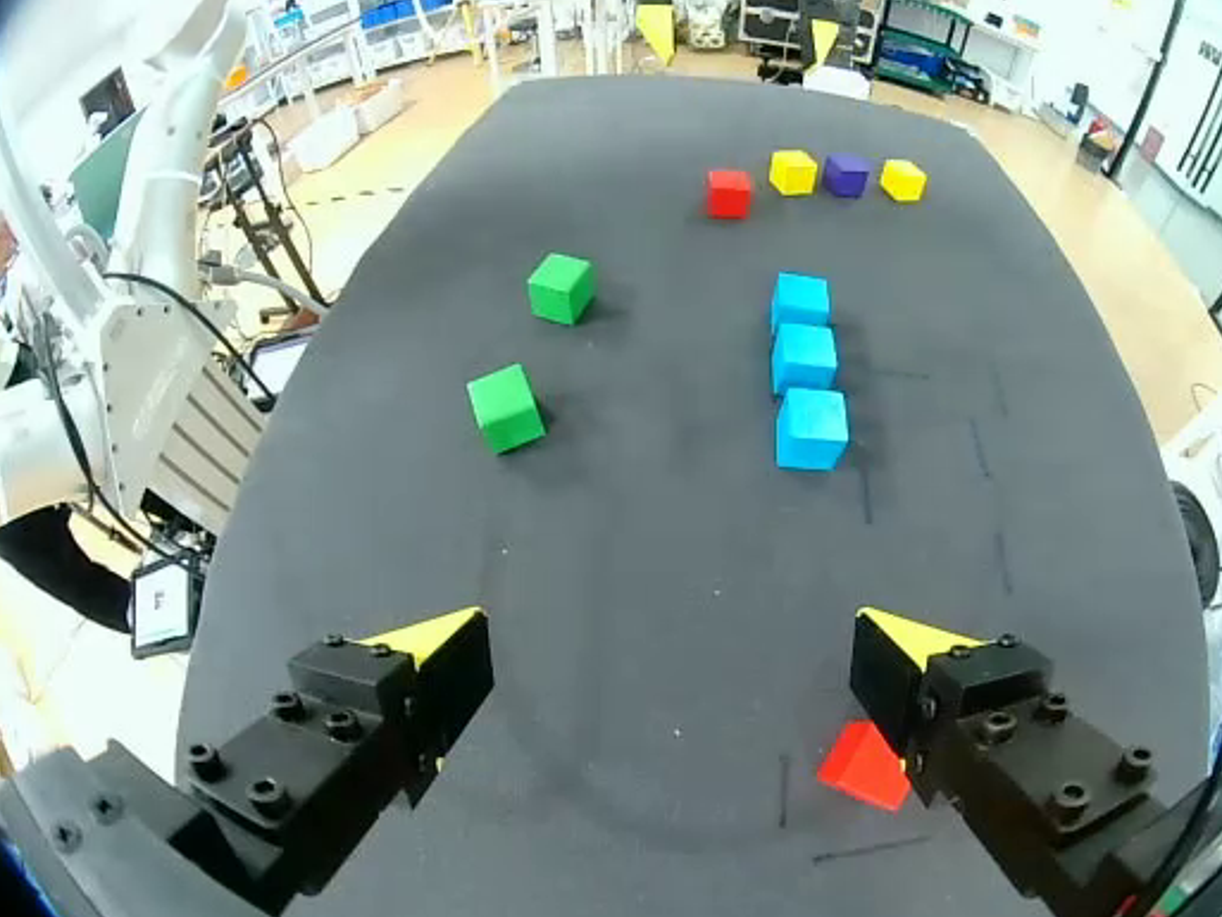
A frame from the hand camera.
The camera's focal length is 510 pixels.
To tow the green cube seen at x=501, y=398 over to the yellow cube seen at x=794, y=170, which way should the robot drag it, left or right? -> right
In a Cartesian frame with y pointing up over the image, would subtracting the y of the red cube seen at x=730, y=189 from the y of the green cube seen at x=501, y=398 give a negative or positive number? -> negative
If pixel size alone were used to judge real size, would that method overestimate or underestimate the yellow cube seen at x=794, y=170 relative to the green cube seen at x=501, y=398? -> underestimate
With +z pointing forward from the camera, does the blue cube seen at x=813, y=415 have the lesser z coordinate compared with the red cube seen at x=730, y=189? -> yes
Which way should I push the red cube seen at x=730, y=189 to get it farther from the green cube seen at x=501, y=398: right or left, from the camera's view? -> right
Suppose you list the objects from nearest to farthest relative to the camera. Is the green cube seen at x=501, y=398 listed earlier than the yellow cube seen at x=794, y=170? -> yes
